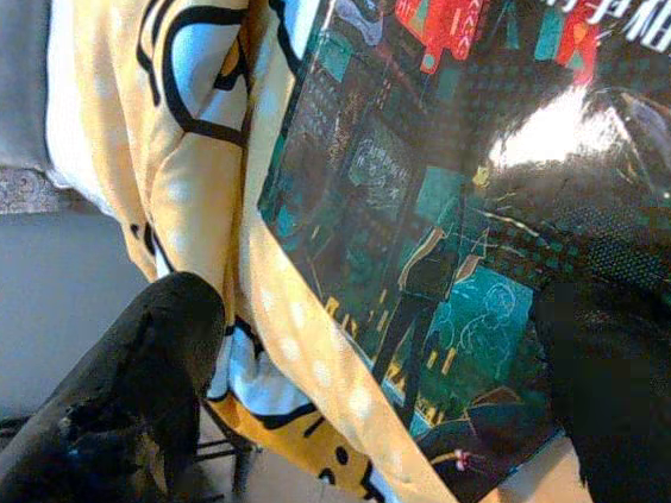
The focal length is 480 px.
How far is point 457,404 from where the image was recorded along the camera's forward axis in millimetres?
124

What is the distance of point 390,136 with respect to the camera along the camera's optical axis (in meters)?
0.137

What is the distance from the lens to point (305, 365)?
0.196 metres

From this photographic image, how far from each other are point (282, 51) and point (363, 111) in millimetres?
61

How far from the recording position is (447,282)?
125mm

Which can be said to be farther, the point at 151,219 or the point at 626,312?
the point at 151,219

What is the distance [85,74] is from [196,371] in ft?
0.744

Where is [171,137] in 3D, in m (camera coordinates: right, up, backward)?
(-0.067, 0.047, -0.200)

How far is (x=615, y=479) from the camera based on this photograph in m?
0.071

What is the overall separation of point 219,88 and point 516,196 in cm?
13.8

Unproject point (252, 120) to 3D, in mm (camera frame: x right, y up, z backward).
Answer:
(-35, 55, -207)

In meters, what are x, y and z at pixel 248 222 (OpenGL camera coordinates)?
(-0.040, 0.013, -0.220)

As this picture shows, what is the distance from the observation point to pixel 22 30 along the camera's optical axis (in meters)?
0.918

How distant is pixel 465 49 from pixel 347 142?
0.174ft

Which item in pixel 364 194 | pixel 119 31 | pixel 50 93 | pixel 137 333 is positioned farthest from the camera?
pixel 50 93

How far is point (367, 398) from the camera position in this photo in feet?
0.530

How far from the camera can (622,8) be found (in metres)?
0.081

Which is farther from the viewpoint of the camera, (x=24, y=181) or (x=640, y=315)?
(x=24, y=181)

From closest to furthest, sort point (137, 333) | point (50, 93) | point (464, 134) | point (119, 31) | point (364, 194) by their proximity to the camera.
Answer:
point (137, 333)
point (464, 134)
point (364, 194)
point (119, 31)
point (50, 93)

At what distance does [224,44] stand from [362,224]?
0.096 meters

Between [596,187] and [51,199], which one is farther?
[51,199]

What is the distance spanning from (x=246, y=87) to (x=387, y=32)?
0.284 ft

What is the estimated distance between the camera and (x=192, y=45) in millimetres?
187
